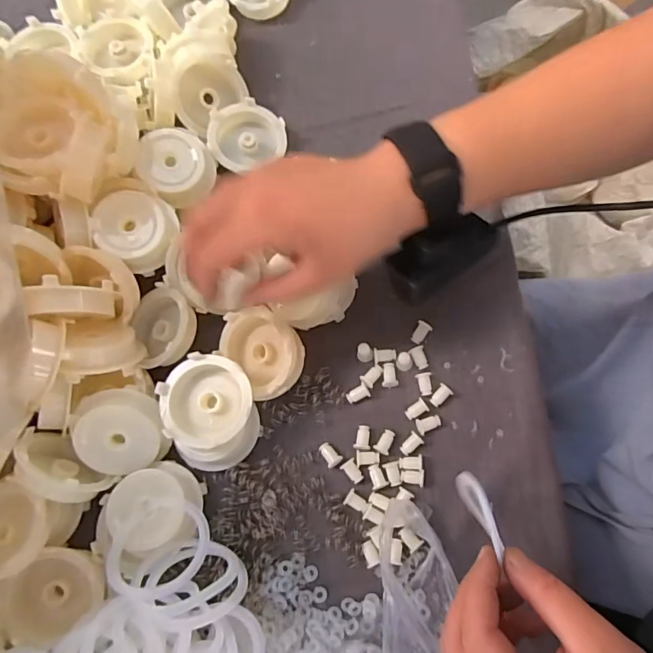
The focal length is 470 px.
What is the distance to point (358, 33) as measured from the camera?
17.74 inches

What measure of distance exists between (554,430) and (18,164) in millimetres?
460

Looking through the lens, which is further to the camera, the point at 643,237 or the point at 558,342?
the point at 643,237

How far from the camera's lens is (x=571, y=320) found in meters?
0.438

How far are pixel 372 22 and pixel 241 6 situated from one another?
0.114m

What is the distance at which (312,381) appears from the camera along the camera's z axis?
0.337 m

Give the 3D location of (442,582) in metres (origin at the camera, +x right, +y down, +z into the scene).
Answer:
(0.075, 0.165, 0.279)

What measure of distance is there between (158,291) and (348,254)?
0.545 ft

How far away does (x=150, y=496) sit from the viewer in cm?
30.5

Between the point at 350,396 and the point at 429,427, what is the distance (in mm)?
60

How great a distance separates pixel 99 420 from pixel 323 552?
0.163m

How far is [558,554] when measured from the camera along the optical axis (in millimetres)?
256

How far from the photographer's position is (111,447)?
31.7 cm

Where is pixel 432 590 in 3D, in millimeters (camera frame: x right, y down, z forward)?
(68, 169, 279)

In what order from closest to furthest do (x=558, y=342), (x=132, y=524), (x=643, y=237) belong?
(x=132, y=524) → (x=558, y=342) → (x=643, y=237)

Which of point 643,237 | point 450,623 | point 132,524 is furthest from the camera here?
point 643,237

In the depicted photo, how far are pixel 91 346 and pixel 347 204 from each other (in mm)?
183

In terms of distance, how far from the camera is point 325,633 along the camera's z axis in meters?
0.279

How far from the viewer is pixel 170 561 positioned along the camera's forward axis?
295 mm

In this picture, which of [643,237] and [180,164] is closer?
[180,164]

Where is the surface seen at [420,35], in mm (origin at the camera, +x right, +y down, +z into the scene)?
(90, -259, 447)

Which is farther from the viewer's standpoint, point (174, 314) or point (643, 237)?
point (643, 237)

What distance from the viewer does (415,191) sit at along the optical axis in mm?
253
